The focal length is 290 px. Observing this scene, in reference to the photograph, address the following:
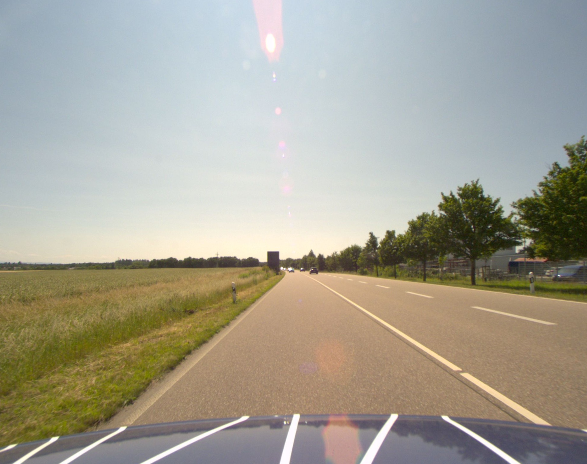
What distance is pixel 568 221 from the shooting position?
13820 mm

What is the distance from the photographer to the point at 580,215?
594 inches

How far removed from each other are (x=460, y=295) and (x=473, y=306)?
408 cm

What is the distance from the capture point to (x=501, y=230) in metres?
23.0

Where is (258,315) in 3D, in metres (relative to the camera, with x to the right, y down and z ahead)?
(-1.23, 2.96, 9.88)

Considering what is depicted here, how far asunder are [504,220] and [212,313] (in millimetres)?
24903

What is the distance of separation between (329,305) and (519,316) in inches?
250

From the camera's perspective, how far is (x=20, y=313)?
32.3ft

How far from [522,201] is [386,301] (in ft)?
34.4

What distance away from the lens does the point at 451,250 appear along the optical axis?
23748 mm

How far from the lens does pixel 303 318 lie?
9.04 metres

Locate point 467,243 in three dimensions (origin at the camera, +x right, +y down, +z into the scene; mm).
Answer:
(13902, 1043, 23025)

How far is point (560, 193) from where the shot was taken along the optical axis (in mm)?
15081

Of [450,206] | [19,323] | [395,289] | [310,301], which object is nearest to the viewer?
[19,323]

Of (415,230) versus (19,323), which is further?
(415,230)

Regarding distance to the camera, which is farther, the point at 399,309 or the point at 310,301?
the point at 310,301

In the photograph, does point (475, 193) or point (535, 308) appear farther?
point (475, 193)

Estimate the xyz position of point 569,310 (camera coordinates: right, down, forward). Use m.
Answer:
(8.91, 2.53, 8.99)

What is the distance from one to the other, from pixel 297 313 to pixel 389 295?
715 cm

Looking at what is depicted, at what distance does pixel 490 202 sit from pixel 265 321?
887 inches

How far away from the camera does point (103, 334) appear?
637 centimetres

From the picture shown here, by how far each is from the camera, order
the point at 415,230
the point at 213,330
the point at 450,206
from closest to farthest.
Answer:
the point at 213,330 < the point at 450,206 < the point at 415,230

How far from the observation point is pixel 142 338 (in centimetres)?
751
